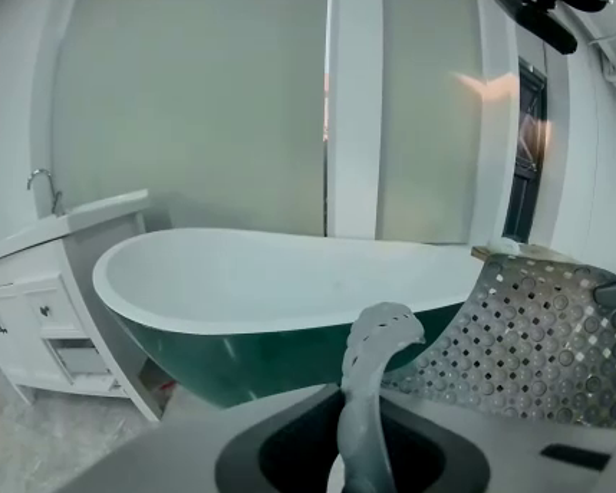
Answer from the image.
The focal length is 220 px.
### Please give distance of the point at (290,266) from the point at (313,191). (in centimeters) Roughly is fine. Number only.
43

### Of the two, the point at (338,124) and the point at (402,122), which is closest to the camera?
point at (338,124)

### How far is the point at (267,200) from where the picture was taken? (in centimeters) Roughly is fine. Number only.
113

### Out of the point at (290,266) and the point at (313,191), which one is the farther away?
point at (313,191)

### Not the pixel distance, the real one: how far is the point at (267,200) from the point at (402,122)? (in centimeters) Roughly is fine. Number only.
84

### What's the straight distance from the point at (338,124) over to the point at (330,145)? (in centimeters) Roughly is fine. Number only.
11

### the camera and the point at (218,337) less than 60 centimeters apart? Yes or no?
Yes

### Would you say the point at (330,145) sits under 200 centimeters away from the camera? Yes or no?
Yes

